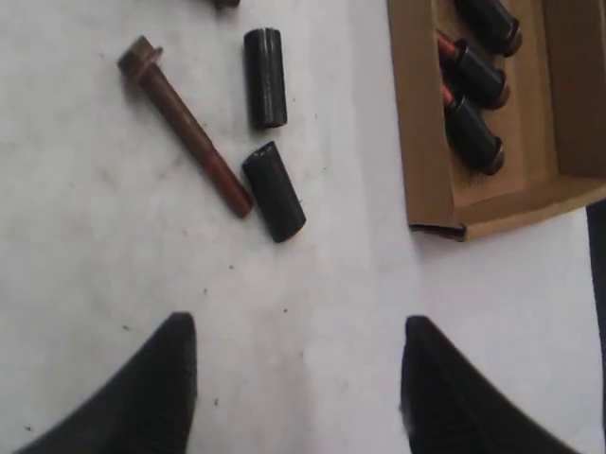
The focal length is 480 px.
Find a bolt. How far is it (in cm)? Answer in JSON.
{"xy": [137, 65], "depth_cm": 18.3}
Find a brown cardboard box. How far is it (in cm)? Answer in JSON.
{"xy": [550, 125], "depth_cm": 32.3}
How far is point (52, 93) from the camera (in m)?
0.18
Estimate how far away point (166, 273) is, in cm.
19.8
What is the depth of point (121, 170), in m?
0.19
